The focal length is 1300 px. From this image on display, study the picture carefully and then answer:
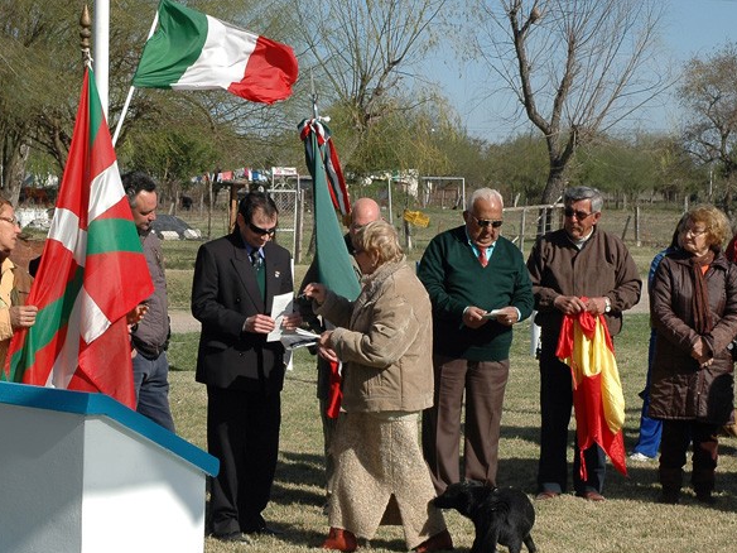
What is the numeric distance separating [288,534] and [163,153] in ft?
69.9

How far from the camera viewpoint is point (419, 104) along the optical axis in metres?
36.5

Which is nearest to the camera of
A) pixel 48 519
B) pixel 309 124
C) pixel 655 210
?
pixel 48 519

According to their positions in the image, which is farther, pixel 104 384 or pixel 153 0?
pixel 153 0

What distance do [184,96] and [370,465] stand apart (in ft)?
60.6

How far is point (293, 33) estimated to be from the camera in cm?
2635

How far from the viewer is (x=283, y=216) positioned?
50750 millimetres

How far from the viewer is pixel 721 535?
7626 mm

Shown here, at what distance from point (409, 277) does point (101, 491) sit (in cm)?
291

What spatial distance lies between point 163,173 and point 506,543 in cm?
3848

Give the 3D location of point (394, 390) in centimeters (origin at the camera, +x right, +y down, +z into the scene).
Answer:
(14, 60, 684)

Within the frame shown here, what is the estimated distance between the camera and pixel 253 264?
745 cm

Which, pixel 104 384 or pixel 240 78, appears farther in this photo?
pixel 240 78

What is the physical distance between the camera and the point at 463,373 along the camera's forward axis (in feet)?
27.0

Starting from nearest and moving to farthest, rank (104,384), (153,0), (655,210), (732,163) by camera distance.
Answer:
(104,384), (153,0), (732,163), (655,210)

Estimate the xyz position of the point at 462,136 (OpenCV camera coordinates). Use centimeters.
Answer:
(339, -503, 4740)

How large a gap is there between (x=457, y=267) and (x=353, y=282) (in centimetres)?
84

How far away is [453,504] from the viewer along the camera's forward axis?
6.87m

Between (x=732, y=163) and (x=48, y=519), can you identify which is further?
(x=732, y=163)

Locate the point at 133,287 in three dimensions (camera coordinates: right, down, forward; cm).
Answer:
(-98, 4, 540)

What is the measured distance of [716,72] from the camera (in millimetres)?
43772

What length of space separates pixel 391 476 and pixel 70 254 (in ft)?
7.67

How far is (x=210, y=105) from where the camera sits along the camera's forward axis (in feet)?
82.2
